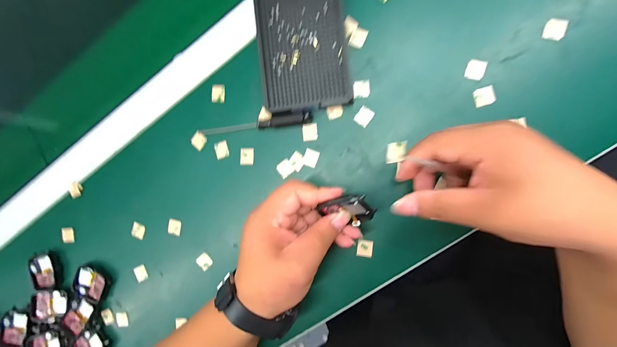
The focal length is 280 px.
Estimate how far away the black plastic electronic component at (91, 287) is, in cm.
34.5
